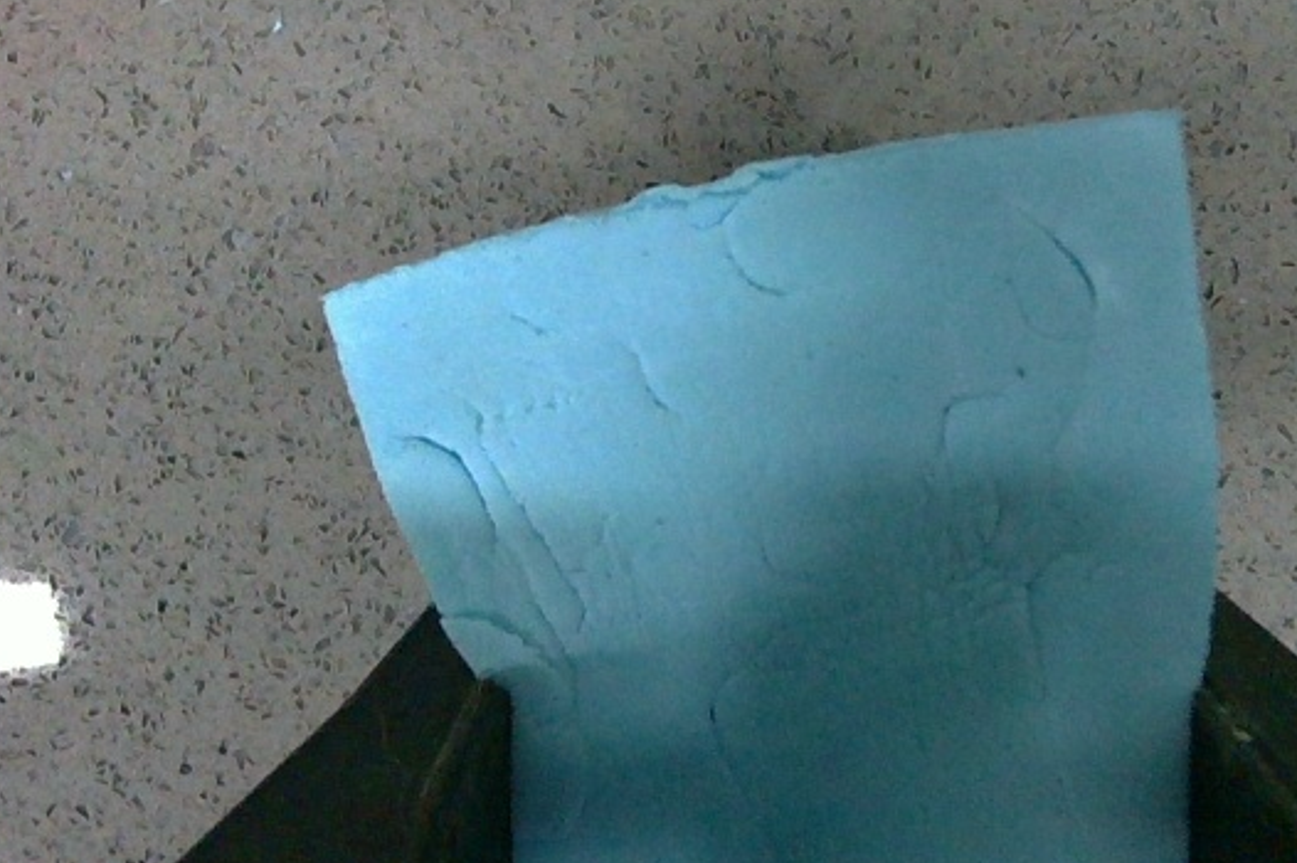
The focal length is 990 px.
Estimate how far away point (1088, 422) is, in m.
0.069
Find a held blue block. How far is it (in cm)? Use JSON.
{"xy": [817, 504], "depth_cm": 7.0}
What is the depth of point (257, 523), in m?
0.196
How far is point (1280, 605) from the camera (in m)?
0.196
